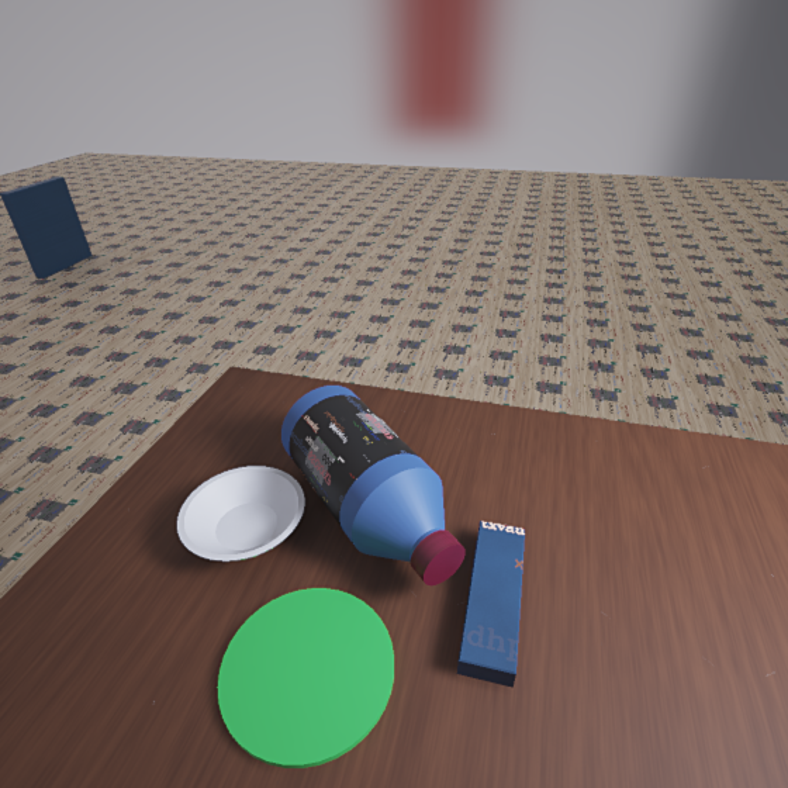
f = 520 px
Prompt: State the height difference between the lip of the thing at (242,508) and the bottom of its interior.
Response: About 1.7 cm.

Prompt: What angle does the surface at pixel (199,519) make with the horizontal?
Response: About 44°.

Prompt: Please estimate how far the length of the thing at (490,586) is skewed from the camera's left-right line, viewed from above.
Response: About 76°.

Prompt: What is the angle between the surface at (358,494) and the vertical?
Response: About 44°.

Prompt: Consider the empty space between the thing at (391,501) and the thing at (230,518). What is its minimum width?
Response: About 0.6 cm.

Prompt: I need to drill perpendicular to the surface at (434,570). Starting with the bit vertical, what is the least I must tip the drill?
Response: About 89°.

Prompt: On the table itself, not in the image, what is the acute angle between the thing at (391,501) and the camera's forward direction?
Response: About 32°.

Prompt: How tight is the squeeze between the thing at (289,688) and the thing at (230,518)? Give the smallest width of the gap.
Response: About 2.8 cm.

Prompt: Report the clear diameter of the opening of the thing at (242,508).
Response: About 7.5 cm.

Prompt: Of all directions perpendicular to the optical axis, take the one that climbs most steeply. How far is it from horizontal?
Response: About 55°.

